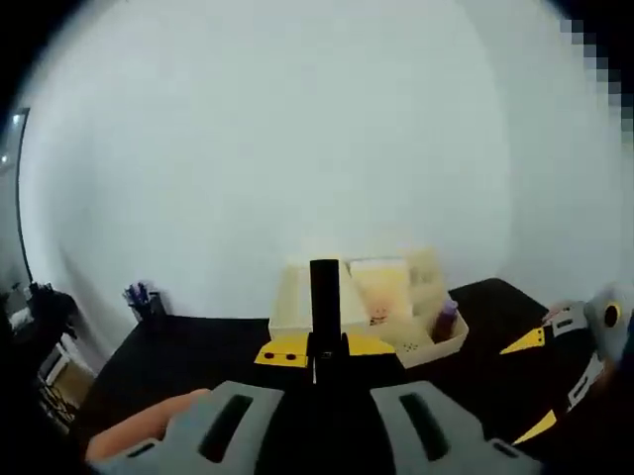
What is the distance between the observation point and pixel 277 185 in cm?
40.2

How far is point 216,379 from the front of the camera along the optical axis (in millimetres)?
288

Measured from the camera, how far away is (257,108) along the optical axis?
0.35 meters

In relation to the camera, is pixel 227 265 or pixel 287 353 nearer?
pixel 287 353

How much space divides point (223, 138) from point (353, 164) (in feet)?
0.90

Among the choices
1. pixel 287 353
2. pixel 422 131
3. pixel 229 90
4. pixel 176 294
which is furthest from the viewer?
pixel 176 294

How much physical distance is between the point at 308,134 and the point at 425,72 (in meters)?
0.35

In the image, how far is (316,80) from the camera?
0.34 metres

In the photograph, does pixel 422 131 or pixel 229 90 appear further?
pixel 422 131

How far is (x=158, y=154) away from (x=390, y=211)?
1.819 ft

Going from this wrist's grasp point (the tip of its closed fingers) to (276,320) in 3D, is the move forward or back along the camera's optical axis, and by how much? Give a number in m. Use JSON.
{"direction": "forward", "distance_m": 0.142}

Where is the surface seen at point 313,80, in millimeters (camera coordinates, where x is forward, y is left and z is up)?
(345, 15, 326)

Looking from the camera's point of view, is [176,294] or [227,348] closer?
[227,348]

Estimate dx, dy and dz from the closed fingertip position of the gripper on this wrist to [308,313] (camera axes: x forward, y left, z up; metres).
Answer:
(0.166, 0.015, -0.058)

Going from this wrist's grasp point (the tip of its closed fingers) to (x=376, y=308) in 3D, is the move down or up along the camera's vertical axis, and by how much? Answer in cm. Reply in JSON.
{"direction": "down", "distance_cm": 8.6}

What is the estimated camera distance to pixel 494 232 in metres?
0.49

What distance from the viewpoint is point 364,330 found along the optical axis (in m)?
0.26

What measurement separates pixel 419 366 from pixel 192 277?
535 millimetres

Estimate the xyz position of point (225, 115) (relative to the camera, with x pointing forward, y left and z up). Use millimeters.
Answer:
(347, 198, 254)

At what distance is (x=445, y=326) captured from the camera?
0.32 m

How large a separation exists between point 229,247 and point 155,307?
27.6 cm

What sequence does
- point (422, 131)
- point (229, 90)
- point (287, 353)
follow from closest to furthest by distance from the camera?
point (287, 353) → point (229, 90) → point (422, 131)

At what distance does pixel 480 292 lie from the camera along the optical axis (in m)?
0.49

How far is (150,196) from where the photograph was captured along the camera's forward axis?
1.217ft

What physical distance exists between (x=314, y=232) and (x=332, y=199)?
0.08m

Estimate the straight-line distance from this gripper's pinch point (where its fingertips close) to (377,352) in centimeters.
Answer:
5.3

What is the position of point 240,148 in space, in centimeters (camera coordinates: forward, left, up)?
(37.2, 16.2, 17.9)
